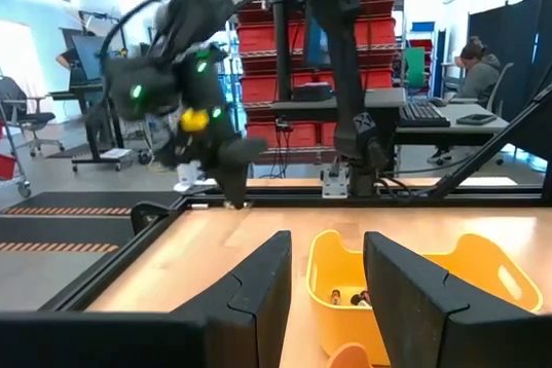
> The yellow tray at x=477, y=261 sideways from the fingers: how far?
Just about 18.8 centimetres to the right.
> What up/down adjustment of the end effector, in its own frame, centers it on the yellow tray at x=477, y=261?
Should be 15.3 centimetres down.
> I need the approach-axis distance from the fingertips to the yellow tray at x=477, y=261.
23.0 centimetres.
